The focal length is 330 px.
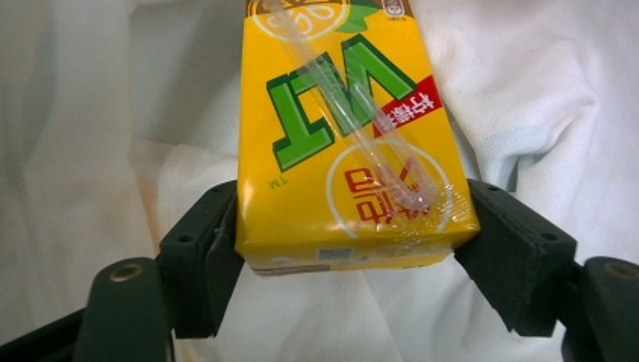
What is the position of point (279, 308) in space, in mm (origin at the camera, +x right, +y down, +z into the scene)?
(-17, 53, 138)

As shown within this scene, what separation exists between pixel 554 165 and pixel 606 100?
58 millimetres

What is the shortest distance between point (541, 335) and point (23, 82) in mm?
162

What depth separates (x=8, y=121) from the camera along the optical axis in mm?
107

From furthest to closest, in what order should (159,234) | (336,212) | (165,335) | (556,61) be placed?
(556,61)
(159,234)
(336,212)
(165,335)

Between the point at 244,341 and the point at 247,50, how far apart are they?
0.11 meters

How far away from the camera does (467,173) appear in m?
0.16

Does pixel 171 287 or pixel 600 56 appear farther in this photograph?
pixel 600 56

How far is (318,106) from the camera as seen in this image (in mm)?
88

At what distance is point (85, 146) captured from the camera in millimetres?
109

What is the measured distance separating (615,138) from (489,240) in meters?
0.14

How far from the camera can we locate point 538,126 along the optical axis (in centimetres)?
14.4

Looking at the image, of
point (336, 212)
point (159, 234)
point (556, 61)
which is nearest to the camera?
point (336, 212)

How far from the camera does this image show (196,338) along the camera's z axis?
71 millimetres

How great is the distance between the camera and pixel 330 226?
0.255 feet

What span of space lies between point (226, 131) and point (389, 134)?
101mm

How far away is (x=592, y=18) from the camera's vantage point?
6.81 inches

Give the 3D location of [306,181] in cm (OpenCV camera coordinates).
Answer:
(-0.3, 0.0, 8.1)

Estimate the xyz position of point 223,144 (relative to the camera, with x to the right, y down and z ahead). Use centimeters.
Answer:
(-4.7, -1.8, 16.1)

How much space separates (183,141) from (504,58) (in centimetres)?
16.3

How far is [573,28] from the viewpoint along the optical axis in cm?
17.7

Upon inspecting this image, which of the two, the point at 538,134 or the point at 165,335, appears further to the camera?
the point at 538,134
